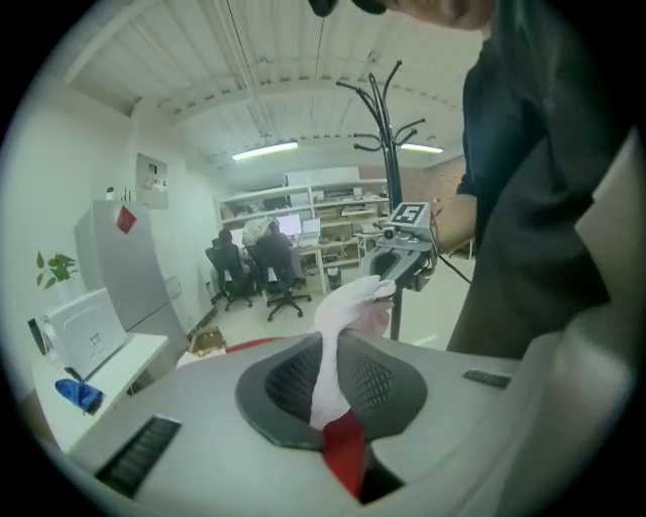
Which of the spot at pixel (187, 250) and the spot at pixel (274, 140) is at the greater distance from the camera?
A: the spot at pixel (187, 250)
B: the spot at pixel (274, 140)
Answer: B
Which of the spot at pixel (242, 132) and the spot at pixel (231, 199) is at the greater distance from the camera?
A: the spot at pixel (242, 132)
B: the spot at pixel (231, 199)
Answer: B
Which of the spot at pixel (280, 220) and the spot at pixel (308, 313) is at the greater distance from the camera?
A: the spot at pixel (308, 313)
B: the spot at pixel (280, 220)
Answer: B
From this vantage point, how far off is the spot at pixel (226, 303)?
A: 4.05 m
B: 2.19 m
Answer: B
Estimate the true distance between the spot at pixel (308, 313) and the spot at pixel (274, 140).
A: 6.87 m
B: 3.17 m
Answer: B
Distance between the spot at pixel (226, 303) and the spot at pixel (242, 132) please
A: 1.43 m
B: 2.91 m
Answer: B
